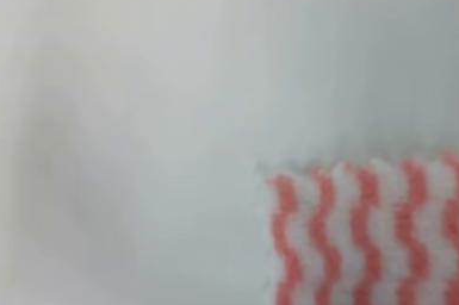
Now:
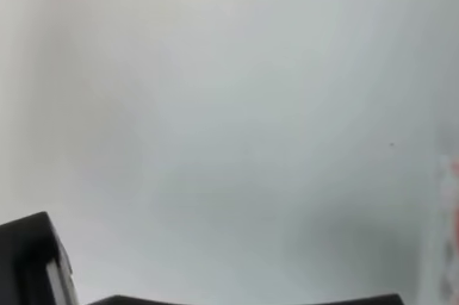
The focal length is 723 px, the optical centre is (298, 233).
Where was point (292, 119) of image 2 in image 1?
[148, 155]
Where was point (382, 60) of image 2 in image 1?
[212, 103]
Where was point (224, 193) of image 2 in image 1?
[97, 222]
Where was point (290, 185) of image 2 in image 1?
[149, 210]
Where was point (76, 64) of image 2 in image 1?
out of view
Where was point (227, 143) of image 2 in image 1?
[97, 180]
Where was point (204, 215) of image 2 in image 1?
[82, 242]
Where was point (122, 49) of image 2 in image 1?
[6, 108]
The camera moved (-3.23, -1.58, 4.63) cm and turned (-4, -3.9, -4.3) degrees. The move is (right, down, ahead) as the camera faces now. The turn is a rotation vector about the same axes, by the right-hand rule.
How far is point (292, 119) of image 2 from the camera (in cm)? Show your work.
Same point in image 1: (148, 155)
Lens distortion: small
Without the rotation = (148, 155) rotated by (4, 3.9, 4.3) degrees = (205, 95)
Shift in x = 205 - 292 = -87 px
Pixels from centre = 205 - 298 = -93 px
Depth = (focal length · move right - pixels from centre · move ahead) / shift = (723 · (-3.23) - (-93) · 4.63) / (-87) = (-2335.29 - (-430.59)) / (-87) = -1904.7 / (-87) = 21.9 cm
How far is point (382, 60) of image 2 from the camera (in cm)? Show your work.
Same point in image 1: (212, 103)
Lens distortion: small
Without the rotation = (212, 103) rotated by (4, 3.9, 4.3) degrees = (273, 47)
Shift in x = 273 - 382 = -109 px
Pixels from centre = 273 - 298 = -25 px
Depth = (focal length · move right - pixels from centre · move ahead) / shift = (723 · (-3.23) - (-25) · 4.63) / (-109) = (-2335.29 - (-115.75)) / (-109) = -2219.54 / (-109) = 20.4 cm
